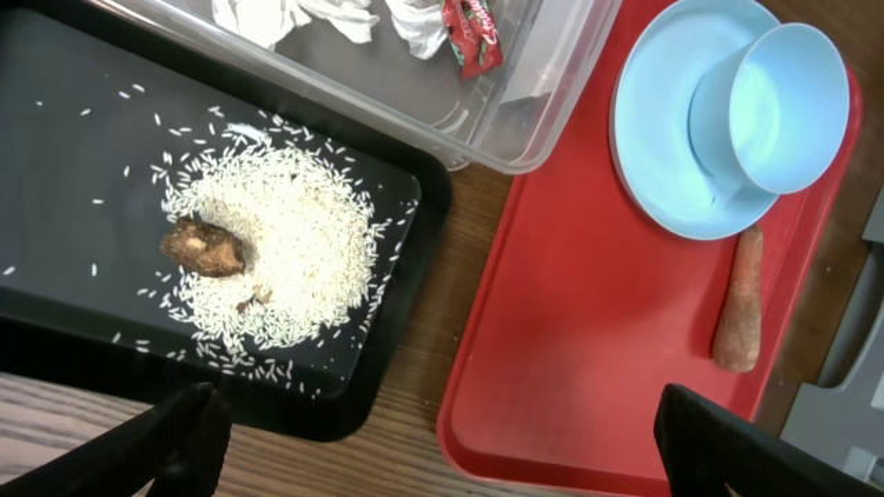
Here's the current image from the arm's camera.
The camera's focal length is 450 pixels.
Query: Measure how far the black tray located at (69, 68) sits above or below the gripper's centerline in the wrist view.
(A) up by 5.5 cm (B) down by 5.5 cm
Result: (A)
Query: Looking down the gripper's axis, how far ahead of the tips is the black tray located at (69, 68)?
(A) 18.9 cm (B) 10.8 cm
Result: (A)
Query: left or right to line up w/ the orange-brown stick located at (738, 333)?
(A) right (B) left
Result: (A)
Query: If the hand keeps moving straight where it points, how far until the fingertips are level with the orange-brown stick located at (738, 333)?
(A) 10.8 cm (B) 23.3 cm (C) 5.0 cm
Result: (B)
